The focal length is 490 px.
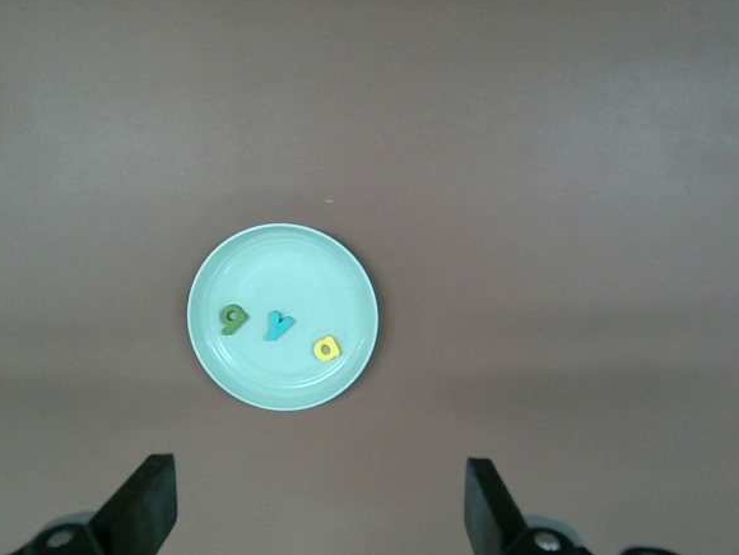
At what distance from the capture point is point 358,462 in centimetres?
55.6

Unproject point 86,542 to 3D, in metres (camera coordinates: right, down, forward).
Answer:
(-0.062, 0.058, 0.103)

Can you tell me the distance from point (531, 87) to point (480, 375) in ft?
0.998

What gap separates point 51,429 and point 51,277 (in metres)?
0.178

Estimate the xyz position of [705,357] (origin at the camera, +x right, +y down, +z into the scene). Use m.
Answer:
(0.365, 0.088, 0.538)

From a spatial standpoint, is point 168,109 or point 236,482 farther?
point 236,482

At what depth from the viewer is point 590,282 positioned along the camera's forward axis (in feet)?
1.732

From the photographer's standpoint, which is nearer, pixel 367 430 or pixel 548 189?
pixel 548 189

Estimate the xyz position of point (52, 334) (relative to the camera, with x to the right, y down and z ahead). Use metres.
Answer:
(-0.353, 0.064, 0.536)

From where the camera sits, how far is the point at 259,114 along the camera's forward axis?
50.4 cm

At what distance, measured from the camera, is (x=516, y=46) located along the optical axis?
497 millimetres

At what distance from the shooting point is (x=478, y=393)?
0.544 meters

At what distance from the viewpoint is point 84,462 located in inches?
21.92

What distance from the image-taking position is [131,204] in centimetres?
51.7

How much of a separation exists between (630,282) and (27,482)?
2.365 ft

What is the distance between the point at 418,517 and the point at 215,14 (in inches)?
23.02

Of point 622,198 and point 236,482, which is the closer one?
point 622,198

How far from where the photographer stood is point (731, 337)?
536 mm

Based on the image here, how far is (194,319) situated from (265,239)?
0.371 ft

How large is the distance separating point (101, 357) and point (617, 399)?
1.889 ft

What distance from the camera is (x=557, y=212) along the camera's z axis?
518 mm
